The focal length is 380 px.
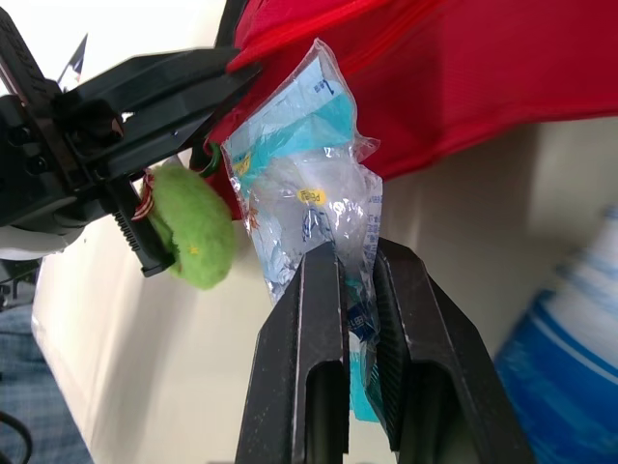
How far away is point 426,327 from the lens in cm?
6.4

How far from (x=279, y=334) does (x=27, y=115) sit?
116 millimetres

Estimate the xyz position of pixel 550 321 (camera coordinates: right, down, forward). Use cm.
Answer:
(5.6, 2.1, 8.7)

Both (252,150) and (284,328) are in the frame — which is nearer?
(284,328)

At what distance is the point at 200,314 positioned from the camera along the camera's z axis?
8.41 inches

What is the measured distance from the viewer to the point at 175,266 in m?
0.171

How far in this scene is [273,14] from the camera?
12.1 centimetres

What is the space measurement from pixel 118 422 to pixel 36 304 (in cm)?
37.6

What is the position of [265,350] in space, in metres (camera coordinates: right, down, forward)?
(-0.008, 0.020, 0.063)

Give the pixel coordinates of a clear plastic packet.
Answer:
[309, 184]

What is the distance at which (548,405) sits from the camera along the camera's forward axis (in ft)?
0.276

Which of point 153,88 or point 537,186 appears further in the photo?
point 153,88

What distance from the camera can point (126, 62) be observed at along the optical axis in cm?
12.7

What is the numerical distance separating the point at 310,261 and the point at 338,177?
0.066 ft

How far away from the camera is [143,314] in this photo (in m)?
0.270

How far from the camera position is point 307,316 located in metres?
0.066

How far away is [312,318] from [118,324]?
0.290m

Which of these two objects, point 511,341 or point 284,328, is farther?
point 511,341
